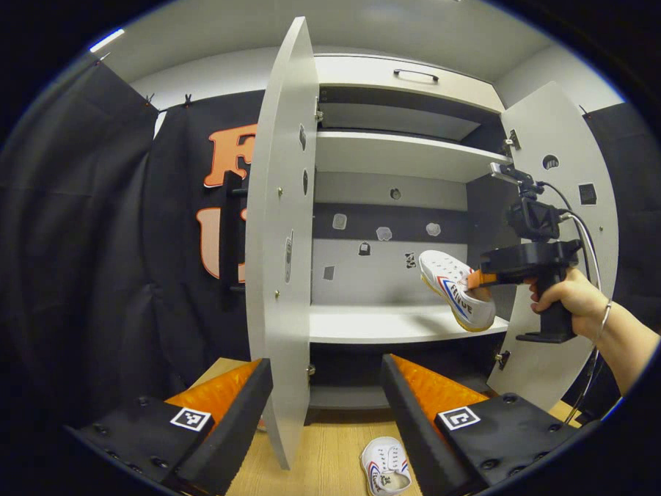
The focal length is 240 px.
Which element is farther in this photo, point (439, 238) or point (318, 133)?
point (439, 238)

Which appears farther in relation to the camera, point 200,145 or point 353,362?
point 200,145

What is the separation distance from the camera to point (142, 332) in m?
0.637

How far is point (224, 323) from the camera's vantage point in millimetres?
776

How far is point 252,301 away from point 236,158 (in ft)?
2.580

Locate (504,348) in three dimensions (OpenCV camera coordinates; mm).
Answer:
(395, 254, 373)

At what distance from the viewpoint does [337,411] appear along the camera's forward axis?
498 mm

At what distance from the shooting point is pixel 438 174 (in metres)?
0.553

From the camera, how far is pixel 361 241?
1.996ft

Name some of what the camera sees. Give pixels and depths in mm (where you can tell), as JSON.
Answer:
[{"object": "white shoe", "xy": [455, 286]}, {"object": "cable", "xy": [585, 240]}, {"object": "shoe cabinet", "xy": [401, 157], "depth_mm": 468}]

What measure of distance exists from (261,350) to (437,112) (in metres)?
0.657

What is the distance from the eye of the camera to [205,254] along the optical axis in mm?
753

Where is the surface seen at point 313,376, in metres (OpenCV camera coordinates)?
(-0.041, 0.370, 0.511)

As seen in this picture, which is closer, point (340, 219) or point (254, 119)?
point (340, 219)

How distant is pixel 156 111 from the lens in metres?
0.703

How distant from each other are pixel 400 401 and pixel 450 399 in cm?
2.5

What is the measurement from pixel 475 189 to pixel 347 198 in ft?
1.208

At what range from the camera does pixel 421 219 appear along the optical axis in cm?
60.0
